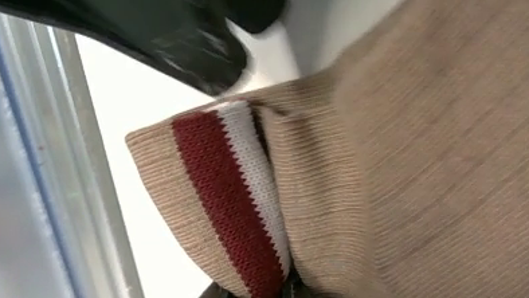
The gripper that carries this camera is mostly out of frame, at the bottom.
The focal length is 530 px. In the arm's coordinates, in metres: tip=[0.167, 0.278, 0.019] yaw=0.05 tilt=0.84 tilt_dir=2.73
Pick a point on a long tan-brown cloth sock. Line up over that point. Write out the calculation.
Long tan-brown cloth sock: pixel (486, 168)
Where the gripper would land: (284, 273)
Offset right in the image ≈ 0.052 m
Offset up in the image ≈ 0.050 m
Image right, in the arm's axes = (cos(yaw), sin(yaw)) = (cos(0.05), sin(0.05)) = (0.999, 0.050)
Image up, in the arm's axes = (-sin(yaw), cos(yaw)) = (-0.050, 0.999)
Move = offset right × image right + offset up × image up = 0.052 × (0.999, 0.050) + 0.050 × (-0.050, 0.999) = (0.049, 0.053) m
New position = tip + move = (0.167, 0.278) + (0.049, 0.053) = (0.216, 0.331) m
Length of the move = √(0.049² + 0.053²) = 0.072 m
Lined up to begin with (within 0.02 m)? 0.072 ≥ 0.02, so no
